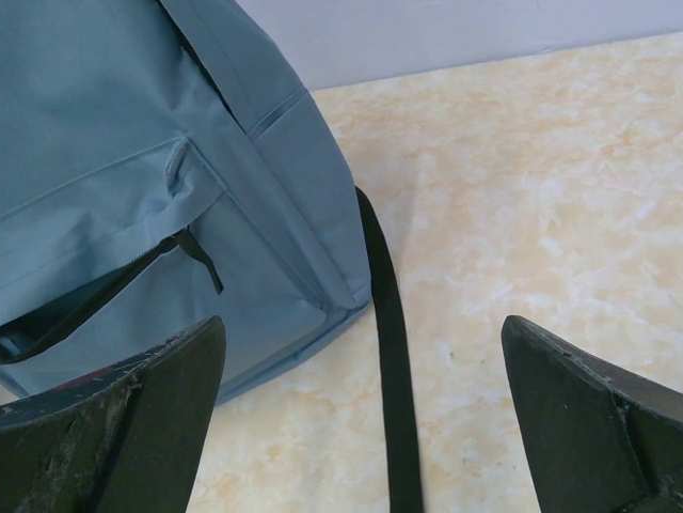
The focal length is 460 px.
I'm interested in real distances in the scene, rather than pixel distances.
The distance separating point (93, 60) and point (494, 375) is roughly 34.3 cm.
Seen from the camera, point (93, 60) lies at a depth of 26.8 cm.
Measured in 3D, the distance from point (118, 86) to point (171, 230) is 8.6 cm.
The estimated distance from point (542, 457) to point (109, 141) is 29.7 cm.
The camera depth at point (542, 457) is 11.0 cm.
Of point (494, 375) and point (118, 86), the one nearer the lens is point (118, 86).
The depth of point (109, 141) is 29.9 cm.
